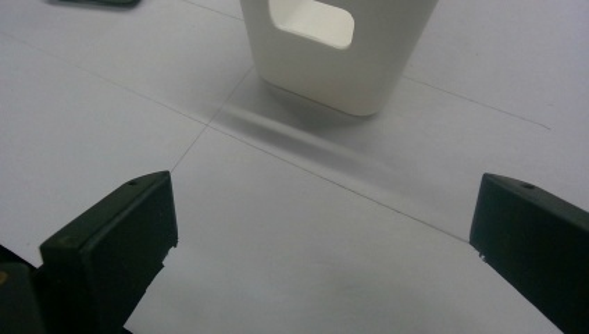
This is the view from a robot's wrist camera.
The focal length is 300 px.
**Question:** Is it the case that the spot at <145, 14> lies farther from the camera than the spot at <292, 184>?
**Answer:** yes

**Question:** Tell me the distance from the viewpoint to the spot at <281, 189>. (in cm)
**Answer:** It's about 16.7 cm away.

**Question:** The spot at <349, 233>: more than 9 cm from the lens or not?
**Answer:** yes

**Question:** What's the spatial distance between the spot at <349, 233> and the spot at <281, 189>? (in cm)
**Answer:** approx 4.3 cm

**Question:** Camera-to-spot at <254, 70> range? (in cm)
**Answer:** Roughly 20.7 cm from the viewpoint.

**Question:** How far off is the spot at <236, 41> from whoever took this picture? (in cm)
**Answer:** Somewhere near 22.0 cm.

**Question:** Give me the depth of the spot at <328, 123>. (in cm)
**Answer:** 18.7 cm.

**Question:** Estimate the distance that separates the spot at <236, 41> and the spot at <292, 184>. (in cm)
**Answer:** Approximately 12.1 cm.

